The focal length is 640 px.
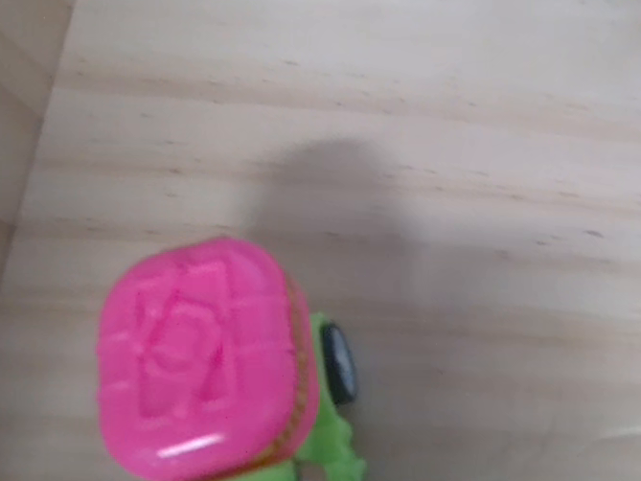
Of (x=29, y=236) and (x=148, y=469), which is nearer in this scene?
(x=148, y=469)

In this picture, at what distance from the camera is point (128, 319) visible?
97mm

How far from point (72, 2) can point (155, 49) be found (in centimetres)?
2.0

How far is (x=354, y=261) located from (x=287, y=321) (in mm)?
33

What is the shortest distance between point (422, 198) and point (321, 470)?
0.05 m

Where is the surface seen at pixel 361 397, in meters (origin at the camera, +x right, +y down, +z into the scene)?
(0.009, 0.026, 0.117)

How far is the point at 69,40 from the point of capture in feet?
0.49

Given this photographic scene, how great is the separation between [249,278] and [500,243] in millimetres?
49

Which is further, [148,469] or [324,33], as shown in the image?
[324,33]

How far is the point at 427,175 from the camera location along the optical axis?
0.414ft

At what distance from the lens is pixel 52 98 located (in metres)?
0.15

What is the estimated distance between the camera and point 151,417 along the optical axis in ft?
0.30

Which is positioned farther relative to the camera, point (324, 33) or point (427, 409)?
point (324, 33)

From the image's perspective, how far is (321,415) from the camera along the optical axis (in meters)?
0.10

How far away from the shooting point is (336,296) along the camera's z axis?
4.86 inches

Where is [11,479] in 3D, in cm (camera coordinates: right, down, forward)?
(-4.7, 3.7, 12.8)

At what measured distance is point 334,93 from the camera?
0.14m

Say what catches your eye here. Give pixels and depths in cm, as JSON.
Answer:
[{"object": "pink-drummed green truck", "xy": [241, 443], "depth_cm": 8.8}]
